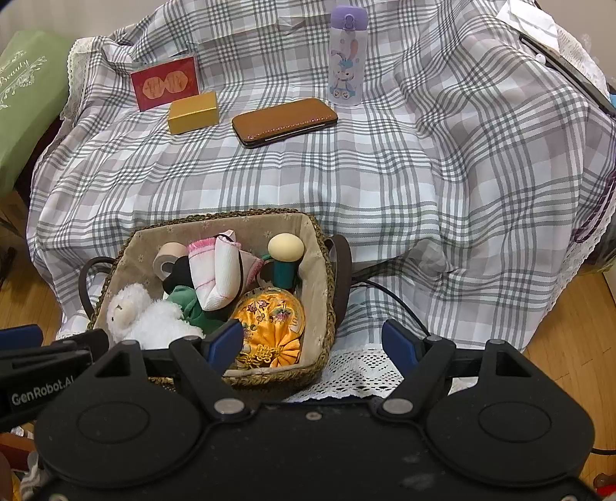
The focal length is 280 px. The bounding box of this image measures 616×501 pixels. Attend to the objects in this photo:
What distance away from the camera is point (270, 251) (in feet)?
1.020

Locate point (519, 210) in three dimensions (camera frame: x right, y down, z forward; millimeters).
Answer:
(230, -48, 262)

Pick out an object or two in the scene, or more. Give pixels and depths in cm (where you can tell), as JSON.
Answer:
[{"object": "orange silk pouch", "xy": [270, 320], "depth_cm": 27.4}, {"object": "black cable", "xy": [410, 312]}, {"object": "white plush lamb", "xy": [146, 316], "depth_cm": 22.9}, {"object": "woven basket", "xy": [327, 278], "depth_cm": 25.6}, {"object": "teal stand", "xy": [284, 275], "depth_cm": 31.1}, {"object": "pink-and-white pouch", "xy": [220, 274], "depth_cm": 26.2}]

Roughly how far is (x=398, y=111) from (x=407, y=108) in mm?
17

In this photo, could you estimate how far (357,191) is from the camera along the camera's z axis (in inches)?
12.91

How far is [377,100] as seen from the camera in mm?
470

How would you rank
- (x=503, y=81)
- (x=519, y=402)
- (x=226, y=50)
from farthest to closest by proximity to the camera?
(x=226, y=50)
(x=503, y=81)
(x=519, y=402)

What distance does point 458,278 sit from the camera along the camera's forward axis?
329mm

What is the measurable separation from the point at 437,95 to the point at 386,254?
0.252 m

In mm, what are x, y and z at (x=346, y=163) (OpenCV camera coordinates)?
(38, -112, 343)

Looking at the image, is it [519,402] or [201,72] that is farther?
[201,72]

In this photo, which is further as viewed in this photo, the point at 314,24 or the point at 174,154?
the point at 314,24

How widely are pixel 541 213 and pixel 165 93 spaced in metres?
0.663

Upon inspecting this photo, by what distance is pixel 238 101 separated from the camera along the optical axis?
47.9 cm

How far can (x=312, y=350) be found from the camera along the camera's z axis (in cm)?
23.0

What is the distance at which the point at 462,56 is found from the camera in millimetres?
290

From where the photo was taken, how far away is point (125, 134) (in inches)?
16.37

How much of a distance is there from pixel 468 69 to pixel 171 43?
58.6 cm
